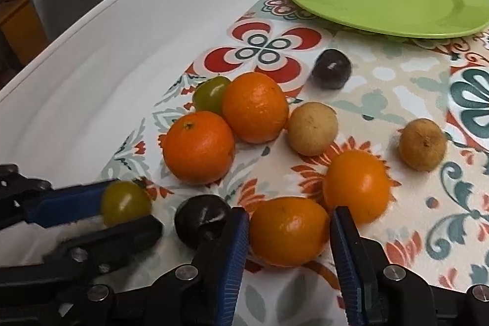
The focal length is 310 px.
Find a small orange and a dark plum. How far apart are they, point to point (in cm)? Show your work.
Small orange: pixel (289, 231), depth ≈ 11.4 cm
Dark plum: pixel (202, 222), depth ≈ 12.9 cm
Offset across the image ≈ 3.9 cm
Depth offset = 12.9 - 11.4 = 1.5 cm
Total distance = sqrt(offset across the image^2 + depth offset^2) = sqrt(3.9^2 + 1.5^2) = 4.2 cm
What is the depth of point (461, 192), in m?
0.145
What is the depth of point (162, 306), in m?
0.062
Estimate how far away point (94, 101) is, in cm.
22.7
